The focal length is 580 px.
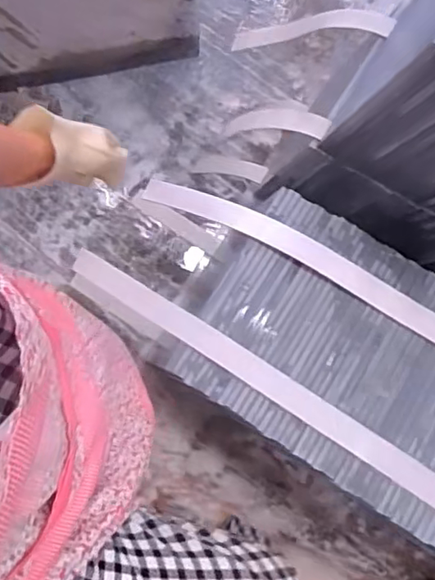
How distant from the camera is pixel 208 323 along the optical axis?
0.808m

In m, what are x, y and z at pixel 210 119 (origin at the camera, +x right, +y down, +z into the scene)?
(-0.020, -0.419, 1.363)

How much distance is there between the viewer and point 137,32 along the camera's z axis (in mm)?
1223

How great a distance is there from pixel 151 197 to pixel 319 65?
2.274ft

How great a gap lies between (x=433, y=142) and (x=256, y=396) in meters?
0.392

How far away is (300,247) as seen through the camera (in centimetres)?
81.6

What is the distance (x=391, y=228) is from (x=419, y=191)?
0.130 metres

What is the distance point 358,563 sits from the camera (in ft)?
3.631

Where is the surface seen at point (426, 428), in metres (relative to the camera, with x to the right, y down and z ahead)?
(0.274, 0.179, 0.799)

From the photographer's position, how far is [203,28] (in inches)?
54.20

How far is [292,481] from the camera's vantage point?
3.652ft

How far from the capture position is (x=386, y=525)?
112.5cm

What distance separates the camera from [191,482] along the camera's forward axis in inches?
43.45

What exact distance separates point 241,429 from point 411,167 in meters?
0.582

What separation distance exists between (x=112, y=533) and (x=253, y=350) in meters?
0.315

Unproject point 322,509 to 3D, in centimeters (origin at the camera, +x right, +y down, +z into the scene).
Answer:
(18.9, 39.9, 111.8)

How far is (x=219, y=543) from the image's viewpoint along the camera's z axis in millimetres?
607
